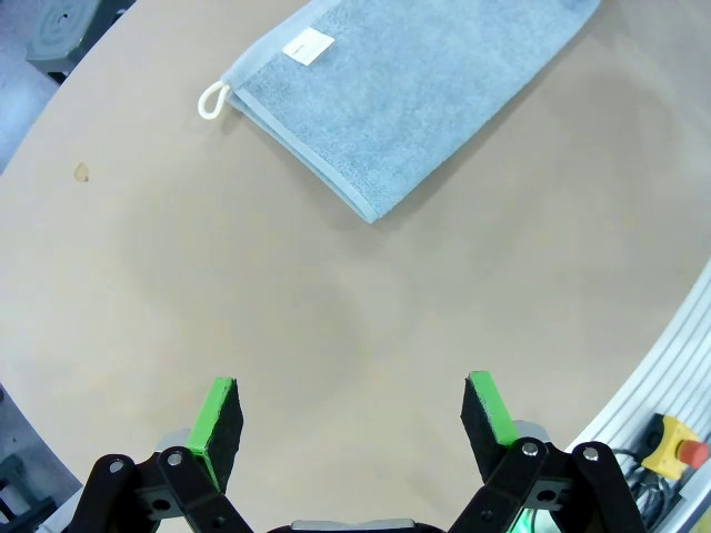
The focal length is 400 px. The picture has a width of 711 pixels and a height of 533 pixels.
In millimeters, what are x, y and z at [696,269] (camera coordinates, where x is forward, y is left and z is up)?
(304, -346, 4)

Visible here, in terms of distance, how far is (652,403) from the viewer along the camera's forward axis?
451mm

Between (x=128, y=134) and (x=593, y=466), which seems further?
(x=128, y=134)

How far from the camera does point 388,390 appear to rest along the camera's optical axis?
0.310 meters

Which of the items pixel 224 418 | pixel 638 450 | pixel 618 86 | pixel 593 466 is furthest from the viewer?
pixel 638 450

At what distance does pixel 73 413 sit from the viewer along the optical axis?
0.312 meters

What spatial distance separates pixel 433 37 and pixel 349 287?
0.219 metres

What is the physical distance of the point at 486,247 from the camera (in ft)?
0.995

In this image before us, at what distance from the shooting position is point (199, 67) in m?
0.295

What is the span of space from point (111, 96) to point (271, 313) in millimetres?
249

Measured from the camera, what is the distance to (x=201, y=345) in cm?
30.8

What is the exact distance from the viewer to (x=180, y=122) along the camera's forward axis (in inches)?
11.71

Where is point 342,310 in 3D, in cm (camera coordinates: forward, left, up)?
(30.6, 0.9, -2.8)

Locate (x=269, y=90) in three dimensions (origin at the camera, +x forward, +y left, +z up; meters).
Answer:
(0.295, 0.068, 0.146)

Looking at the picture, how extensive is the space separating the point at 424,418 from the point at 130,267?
0.903ft

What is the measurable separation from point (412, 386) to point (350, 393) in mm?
50

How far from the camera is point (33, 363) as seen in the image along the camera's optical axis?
1.015 ft

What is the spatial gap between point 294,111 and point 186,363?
0.222 m

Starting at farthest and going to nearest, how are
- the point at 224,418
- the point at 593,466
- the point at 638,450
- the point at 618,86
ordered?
the point at 638,450
the point at 618,86
the point at 224,418
the point at 593,466

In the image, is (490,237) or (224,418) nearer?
(224,418)

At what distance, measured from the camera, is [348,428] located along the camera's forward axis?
0.311m

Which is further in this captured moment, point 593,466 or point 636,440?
point 636,440

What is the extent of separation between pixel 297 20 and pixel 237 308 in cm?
24.4
